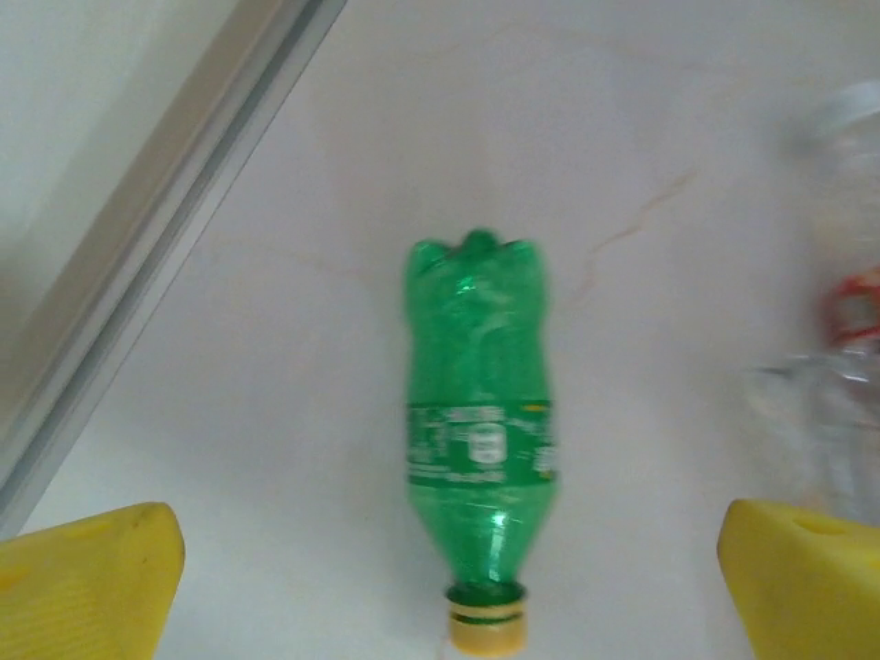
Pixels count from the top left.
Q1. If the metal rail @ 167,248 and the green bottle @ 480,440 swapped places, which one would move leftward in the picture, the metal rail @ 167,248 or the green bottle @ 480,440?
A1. The green bottle

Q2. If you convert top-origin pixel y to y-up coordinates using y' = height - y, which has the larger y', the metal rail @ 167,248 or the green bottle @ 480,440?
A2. The metal rail

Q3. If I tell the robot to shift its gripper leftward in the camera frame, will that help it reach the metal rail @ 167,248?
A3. Yes

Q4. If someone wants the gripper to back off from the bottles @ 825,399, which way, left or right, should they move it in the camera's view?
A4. Left

